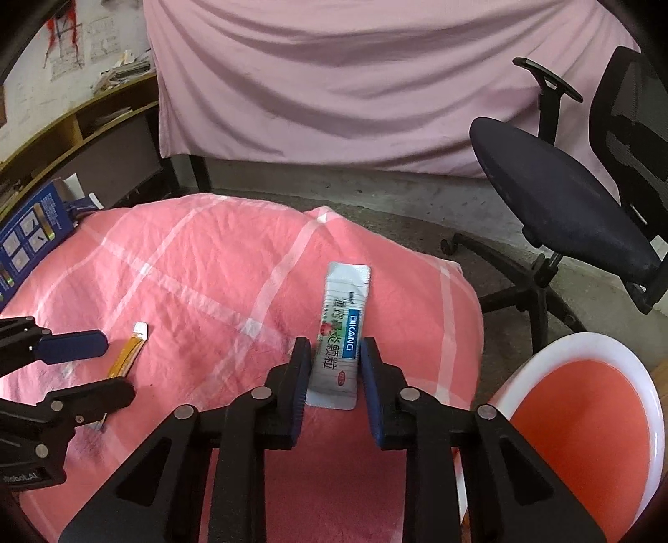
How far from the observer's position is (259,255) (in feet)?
0.52

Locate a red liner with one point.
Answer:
(584,417)

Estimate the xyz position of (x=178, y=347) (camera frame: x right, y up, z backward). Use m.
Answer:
(-0.081, -0.037, -0.115)

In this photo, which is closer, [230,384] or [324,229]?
[230,384]

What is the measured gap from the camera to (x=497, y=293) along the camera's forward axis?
1.839 feet

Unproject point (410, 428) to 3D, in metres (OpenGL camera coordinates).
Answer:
(0.024, -0.045, -0.065)

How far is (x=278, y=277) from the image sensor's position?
14.7cm

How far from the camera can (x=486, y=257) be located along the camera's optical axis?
714 mm

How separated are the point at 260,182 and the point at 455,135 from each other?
838 mm

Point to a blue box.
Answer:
(29,234)

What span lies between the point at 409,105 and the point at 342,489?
833mm

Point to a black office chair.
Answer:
(563, 201)

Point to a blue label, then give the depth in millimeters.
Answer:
(351,334), 123 millimeters

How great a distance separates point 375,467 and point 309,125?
89.5 cm

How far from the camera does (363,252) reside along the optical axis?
0.518 ft

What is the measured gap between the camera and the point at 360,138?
73.7cm

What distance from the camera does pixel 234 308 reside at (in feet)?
0.44

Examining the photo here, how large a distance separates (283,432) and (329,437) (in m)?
0.04

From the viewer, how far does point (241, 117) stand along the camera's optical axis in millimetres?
768

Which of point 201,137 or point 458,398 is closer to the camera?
point 458,398

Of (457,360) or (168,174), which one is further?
(168,174)
